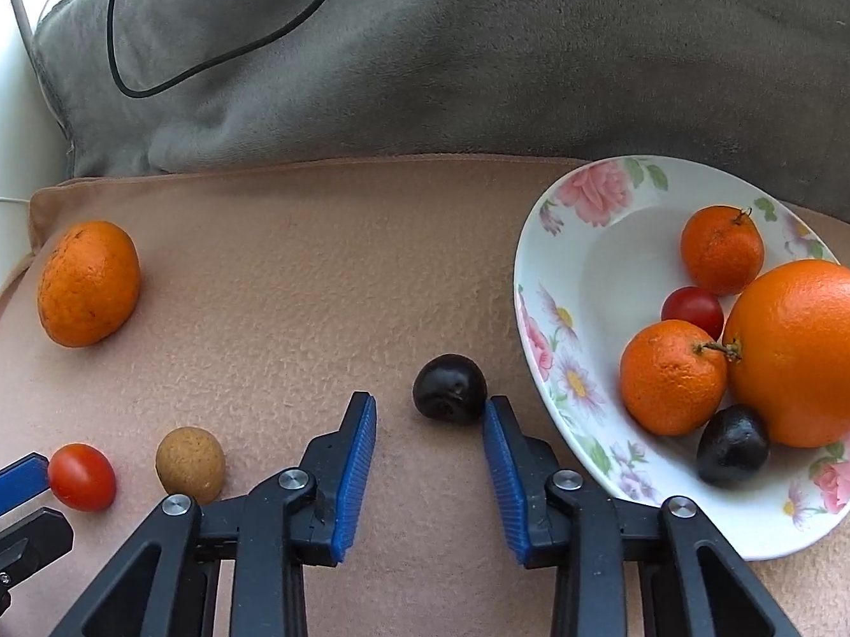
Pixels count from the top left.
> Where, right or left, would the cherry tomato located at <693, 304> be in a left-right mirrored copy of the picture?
Left.
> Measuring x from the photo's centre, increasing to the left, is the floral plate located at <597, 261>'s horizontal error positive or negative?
Negative.
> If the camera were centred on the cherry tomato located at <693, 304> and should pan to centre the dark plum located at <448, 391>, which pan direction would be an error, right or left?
Right.
